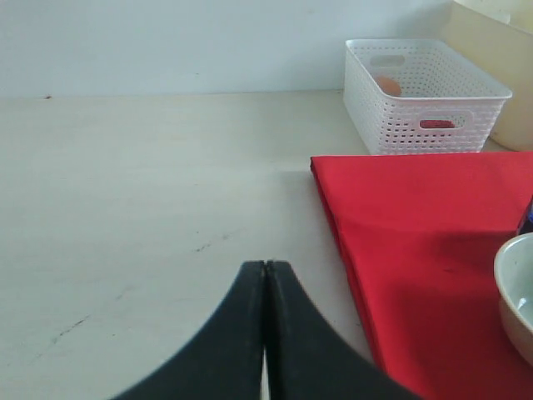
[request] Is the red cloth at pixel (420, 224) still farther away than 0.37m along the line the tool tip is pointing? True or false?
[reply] false
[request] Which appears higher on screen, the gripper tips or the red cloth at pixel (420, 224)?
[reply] the red cloth at pixel (420, 224)
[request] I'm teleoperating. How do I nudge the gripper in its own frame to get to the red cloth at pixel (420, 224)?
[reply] 0.146m right; 0.103m down; 0.251m forward
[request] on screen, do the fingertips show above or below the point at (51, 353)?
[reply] above
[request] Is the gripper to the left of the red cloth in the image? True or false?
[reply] true
